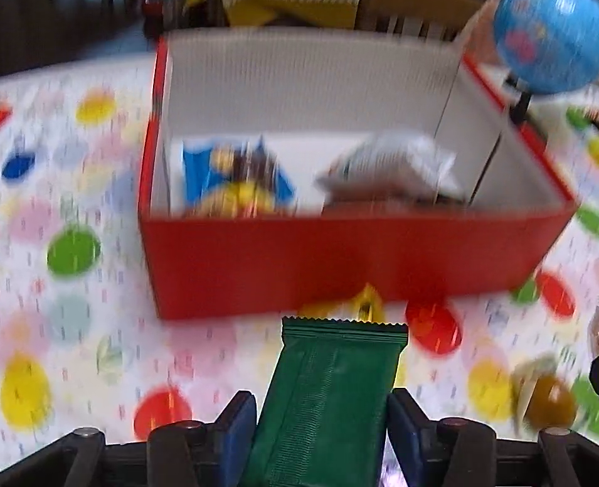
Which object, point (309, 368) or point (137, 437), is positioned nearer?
point (309, 368)

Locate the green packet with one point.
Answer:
(327,411)

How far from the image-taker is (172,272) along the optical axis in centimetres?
25.8

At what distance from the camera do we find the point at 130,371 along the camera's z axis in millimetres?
277

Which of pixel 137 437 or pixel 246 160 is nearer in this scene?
pixel 137 437

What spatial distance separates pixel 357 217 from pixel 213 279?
0.09 metres

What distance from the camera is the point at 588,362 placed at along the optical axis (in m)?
0.32

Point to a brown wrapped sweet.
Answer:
(546, 401)

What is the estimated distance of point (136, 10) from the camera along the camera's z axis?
2384 mm

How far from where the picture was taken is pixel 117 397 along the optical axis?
0.867 ft

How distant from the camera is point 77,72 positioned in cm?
50.9

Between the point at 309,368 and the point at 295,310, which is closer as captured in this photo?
the point at 309,368

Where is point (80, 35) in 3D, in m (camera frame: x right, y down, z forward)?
(-1.182, -1.145, 2.171)

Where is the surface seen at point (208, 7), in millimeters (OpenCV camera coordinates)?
(-408, -1050, 1876)

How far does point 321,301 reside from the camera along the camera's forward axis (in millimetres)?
312

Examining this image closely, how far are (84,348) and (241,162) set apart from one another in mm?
170

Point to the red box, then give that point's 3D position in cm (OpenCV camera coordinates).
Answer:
[358, 260], at (3.5, 1.0, 27.7)

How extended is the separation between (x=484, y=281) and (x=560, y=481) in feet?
0.91

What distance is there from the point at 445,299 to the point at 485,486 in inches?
11.19

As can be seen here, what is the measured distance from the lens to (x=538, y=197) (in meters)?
0.32

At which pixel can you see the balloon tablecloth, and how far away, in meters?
[13, 323], 0.286 meters
